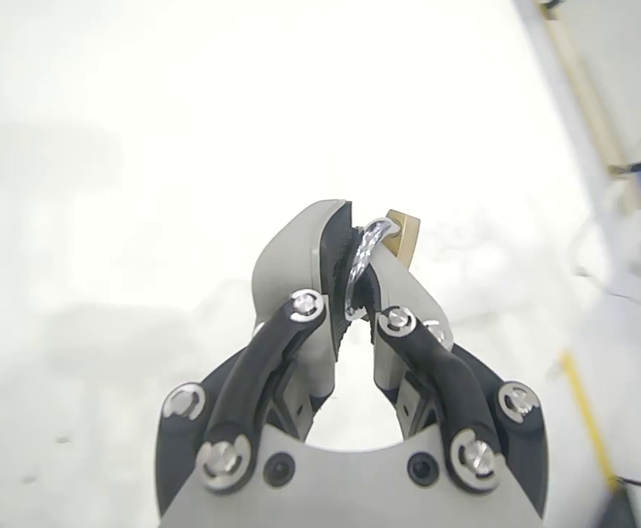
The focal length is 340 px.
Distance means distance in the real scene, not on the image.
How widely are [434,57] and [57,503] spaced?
1.685ft

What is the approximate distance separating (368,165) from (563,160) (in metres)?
0.439

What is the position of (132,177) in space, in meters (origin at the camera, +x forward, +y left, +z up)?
(0.224, 0.119, 0.055)

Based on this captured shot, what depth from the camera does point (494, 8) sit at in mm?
485

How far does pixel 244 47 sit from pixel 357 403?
306mm

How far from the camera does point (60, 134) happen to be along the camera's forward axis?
8.12 inches

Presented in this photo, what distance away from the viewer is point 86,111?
214 millimetres

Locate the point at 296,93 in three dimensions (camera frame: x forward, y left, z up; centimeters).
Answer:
(28.8, 2.2, 14.8)

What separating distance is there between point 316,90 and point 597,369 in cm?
184.0

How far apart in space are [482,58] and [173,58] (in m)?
0.420

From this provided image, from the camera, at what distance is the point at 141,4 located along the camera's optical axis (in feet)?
0.769

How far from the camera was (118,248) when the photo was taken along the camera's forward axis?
8.52 inches

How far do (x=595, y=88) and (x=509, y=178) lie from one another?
277.6 cm

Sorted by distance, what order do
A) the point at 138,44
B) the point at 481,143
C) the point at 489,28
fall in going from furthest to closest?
the point at 489,28, the point at 481,143, the point at 138,44

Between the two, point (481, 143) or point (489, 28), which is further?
point (489, 28)

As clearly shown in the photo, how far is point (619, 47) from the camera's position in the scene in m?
1.942

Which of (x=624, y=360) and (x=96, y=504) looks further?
(x=624, y=360)

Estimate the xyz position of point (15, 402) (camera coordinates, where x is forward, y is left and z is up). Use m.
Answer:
(0.188, 0.156, -0.071)

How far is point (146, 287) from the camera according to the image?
22.2 cm

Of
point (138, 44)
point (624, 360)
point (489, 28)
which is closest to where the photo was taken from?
point (138, 44)

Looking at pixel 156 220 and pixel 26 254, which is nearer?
pixel 26 254

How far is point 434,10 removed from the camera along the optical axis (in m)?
0.404

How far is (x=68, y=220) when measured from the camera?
0.206 m
